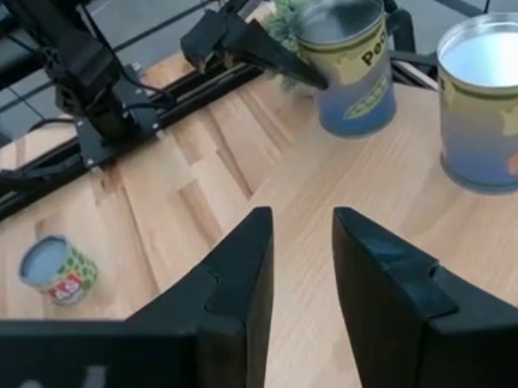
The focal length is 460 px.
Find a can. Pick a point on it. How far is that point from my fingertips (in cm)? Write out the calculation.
Where the fingertips would meet: at (308, 223), depth: about 10.9 cm
Can: at (501, 50), depth: about 26.1 cm
Ahead = object depth - fingertip depth = 26.1 - 10.9 = 15.2 cm
Right of the fingertips: about 12.6 cm
Down from the fingertips: about -7.3 cm
Straight-line distance = sqrt(ahead^2 + right^2 + down^2) = sqrt(15.2^2 + 12.6^2 + (-7.3)^2) = 21.0 cm
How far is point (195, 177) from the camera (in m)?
0.617
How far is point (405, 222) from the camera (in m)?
0.317
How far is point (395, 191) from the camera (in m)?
0.336
